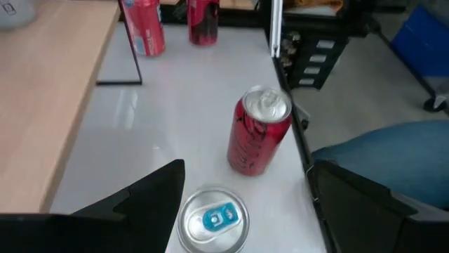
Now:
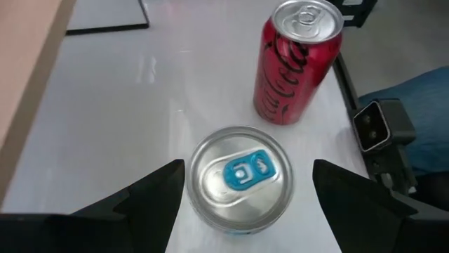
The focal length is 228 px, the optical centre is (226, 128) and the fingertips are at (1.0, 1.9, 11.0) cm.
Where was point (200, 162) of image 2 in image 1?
[186, 210]
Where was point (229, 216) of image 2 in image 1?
[205, 250]
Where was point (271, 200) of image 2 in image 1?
[235, 239]
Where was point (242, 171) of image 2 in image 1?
[215, 218]
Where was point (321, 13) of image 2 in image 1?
[277, 99]
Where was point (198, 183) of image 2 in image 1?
[185, 225]
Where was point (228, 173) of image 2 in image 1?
[206, 219]
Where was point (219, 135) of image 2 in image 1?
[200, 190]
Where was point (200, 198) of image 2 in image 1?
[185, 235]
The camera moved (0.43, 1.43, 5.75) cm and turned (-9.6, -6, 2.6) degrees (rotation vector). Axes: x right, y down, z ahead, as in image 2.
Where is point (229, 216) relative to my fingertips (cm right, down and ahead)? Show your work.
In image 1: (205, 250)
Lens distortion: small
Corrected for the turn = (205, 250) rotated by (9.6, 6, -2.6) degrees = (234, 204)
Shift in y = 204 - 216 = -12 px
Pixels from centre = 204 - 128 = 76 px
Depth = (focal length * move down - pixels from centre * move ahead) / shift = (228 * 1.43 - 76 * 5.75) / (-12) = (326.04 - 437) / (-12) = -110.96 / (-12) = 9.2 cm
Right of the camera = (x - centre x) * depth / focal length = (229 - 226) * 9.2 / 228 = 0.1 cm
Down from the camera = (y - centre y) * depth / focal length = (216 - 128) * 9.2 / 228 = 3.6 cm
From the fingertips = (right, down, depth) - fingertips = (0.1, 3.6, 9.2) - (1.0, 1.9, 11.0) = (-0.9, 1.7, -1.8) cm
Between the fingers? yes
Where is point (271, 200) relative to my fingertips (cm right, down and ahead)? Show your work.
In image 1: (235, 239)
Lens distortion: small
Corrected for the turn = (235, 239) rotated by (9.6, 6, -2.6) degrees = (262, 195)
Shift in x = 262 - 271 = -9 px, too small to triangulate
Depth by eye ~ 9.9 cm
Right of the camera = (x - centre x) * depth / focal length = (271 - 226) * 9.9 / 228 = 2.0 cm
Down from the camera = (y - centre y) * depth / focal length = (200 - 128) * 9.9 / 228 = 3.1 cm
From the fingertips = (right, down, depth) - fingertips = (2.0, 3.1, 9.9) - (1.0, 1.9, 11.0) = (1.0, 1.2, -1.1) cm
Between the fingers? yes
